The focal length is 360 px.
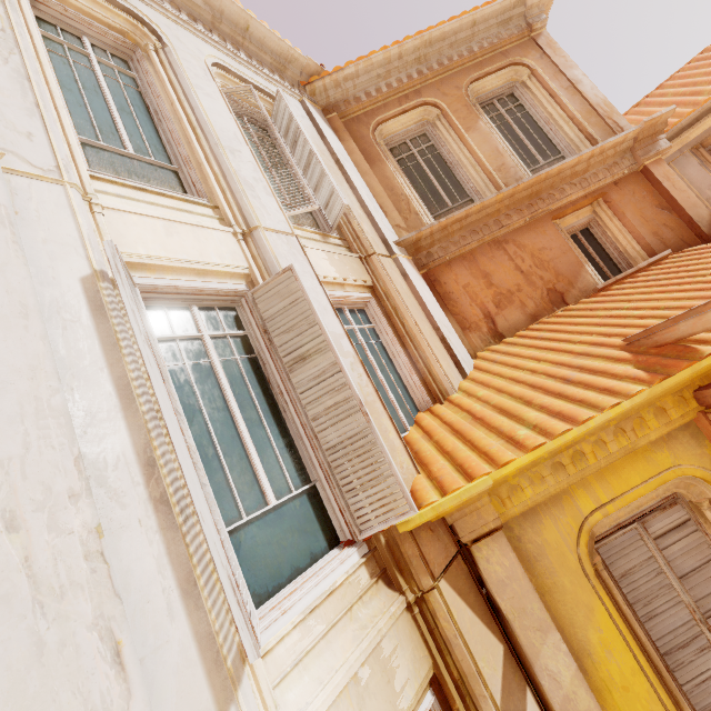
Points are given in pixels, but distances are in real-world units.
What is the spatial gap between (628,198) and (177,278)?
26.8 feet

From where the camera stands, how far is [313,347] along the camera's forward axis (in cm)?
336

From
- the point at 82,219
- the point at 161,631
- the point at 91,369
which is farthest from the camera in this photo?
the point at 82,219

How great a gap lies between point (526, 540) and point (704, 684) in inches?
83.4

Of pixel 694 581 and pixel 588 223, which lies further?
pixel 588 223

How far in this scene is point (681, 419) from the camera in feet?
11.8

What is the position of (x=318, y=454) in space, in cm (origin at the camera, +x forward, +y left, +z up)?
(325, 34, -91)

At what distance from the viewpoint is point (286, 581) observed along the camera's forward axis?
2.64 metres

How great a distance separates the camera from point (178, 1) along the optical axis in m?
5.19

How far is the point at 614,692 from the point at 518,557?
1.31 metres

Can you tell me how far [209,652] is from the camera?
5.82ft

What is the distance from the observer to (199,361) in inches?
121

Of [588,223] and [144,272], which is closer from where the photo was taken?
[144,272]

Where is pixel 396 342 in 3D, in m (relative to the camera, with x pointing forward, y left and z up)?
(5.24, -0.60, 0.19)

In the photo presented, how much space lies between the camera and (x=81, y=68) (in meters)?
3.98

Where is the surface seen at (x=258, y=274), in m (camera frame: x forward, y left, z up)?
(3.71, 1.01, 0.84)

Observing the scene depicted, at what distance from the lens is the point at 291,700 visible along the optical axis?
2096mm

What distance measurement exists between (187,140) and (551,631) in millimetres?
6418

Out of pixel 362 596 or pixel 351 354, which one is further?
pixel 351 354

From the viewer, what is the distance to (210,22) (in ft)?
18.3

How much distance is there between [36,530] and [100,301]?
1390 mm

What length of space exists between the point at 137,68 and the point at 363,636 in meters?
6.71

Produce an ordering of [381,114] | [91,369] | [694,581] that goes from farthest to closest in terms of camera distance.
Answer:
[381,114] > [694,581] > [91,369]
